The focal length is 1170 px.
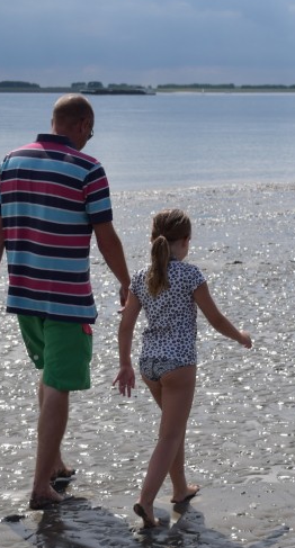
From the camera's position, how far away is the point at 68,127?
17.5 feet

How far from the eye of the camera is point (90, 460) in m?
5.97

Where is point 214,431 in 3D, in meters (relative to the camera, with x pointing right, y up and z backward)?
(0.37, -0.86, -6.41)

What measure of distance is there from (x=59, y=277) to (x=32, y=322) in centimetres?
28

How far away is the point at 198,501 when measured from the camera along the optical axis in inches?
210

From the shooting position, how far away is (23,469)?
229 inches

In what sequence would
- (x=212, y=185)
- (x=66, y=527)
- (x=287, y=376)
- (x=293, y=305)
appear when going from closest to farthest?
(x=66, y=527) < (x=287, y=376) < (x=293, y=305) < (x=212, y=185)

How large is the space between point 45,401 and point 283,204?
56.4ft

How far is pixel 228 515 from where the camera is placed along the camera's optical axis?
5147mm

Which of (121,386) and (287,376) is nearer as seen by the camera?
(121,386)

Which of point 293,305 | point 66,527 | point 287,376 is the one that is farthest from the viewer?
point 293,305

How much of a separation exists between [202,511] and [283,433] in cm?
125

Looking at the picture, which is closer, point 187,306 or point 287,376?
point 187,306

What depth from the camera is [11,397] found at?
7206 mm

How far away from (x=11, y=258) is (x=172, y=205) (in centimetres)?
1710

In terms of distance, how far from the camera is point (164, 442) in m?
5.08

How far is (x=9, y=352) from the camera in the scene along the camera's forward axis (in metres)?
8.48

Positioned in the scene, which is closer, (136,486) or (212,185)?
(136,486)

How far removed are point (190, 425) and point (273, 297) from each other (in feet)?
14.5

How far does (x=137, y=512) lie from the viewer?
4.98m

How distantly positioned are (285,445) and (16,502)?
5.05 ft

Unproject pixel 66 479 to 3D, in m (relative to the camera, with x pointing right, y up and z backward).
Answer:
(-0.39, -1.00, -5.68)

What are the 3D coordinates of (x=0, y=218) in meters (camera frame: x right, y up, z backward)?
(-0.68, 0.26, -5.42)
